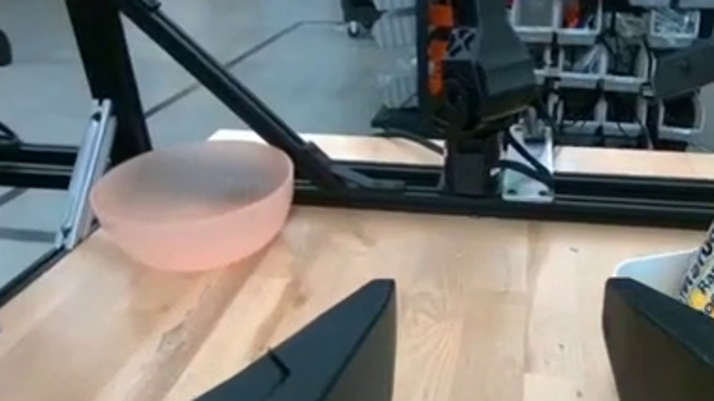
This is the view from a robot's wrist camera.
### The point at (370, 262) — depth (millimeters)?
approximately 545 mm

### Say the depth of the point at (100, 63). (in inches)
approximately 24.8 in

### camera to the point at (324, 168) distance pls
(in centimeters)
approximately 62.6 cm

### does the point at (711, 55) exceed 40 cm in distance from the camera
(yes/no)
no

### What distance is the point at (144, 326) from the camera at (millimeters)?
approximately 495 mm

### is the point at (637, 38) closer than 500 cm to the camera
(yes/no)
yes

